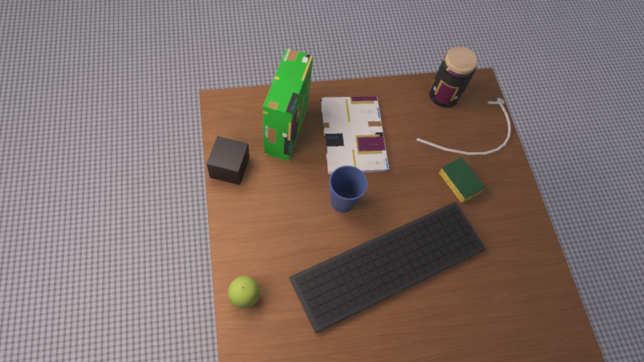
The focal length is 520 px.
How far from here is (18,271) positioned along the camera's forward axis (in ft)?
5.568

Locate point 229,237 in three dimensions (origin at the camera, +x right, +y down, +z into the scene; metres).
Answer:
(-0.205, 0.125, 1.153)

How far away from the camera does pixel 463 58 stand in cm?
124.8

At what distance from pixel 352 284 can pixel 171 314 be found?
32.22 inches

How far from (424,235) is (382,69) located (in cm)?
119.5

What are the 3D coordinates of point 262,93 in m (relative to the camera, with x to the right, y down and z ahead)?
(-0.153, -0.225, 1.336)

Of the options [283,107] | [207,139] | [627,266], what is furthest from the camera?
[627,266]

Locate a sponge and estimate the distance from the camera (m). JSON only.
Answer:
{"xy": [461, 179], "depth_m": 1.236}

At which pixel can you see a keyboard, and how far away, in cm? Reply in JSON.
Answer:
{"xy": [385, 266], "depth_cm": 113.7}

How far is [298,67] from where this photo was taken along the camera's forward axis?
112.9 cm

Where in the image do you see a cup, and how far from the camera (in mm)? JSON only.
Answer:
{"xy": [346, 187], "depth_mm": 1214}

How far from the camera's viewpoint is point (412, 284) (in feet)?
3.698

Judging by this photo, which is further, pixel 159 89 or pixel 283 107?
pixel 159 89

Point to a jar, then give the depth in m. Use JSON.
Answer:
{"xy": [453, 77], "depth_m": 1.254}

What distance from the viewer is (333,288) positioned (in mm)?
1105

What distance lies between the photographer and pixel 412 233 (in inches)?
46.49

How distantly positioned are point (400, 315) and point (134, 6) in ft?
6.016

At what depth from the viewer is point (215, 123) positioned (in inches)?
50.55

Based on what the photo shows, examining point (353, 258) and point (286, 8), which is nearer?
point (353, 258)

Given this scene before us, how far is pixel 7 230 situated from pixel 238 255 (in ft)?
3.529

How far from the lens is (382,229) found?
119.4cm
